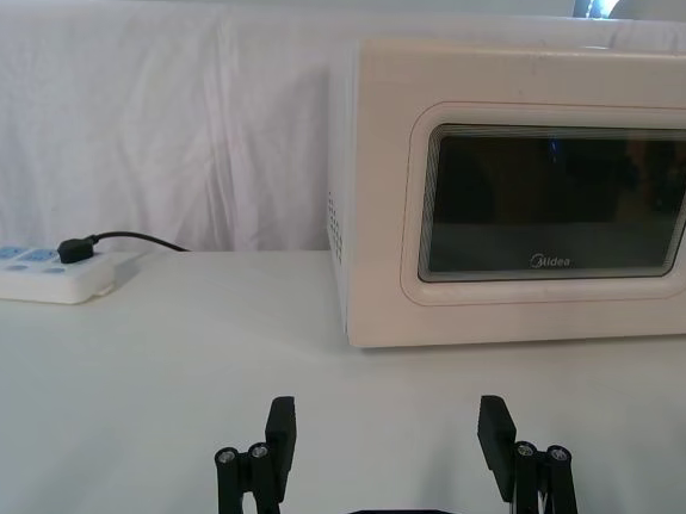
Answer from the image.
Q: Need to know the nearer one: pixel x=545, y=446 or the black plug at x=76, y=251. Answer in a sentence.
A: Between pixel x=545, y=446 and the black plug at x=76, y=251, the lens is nearest to pixel x=545, y=446.
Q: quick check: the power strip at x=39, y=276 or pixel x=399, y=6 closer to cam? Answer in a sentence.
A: Comparing the power strip at x=39, y=276 with pixel x=399, y=6, the nearer to the camera is the power strip at x=39, y=276.
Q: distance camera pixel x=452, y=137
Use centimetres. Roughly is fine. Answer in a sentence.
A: From the viewpoint of this photo, pixel x=452, y=137 is 32 centimetres away.
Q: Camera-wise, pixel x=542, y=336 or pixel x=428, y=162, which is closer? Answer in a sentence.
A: The nearer to the camera, of pixel x=542, y=336 and pixel x=428, y=162, is pixel x=428, y=162.
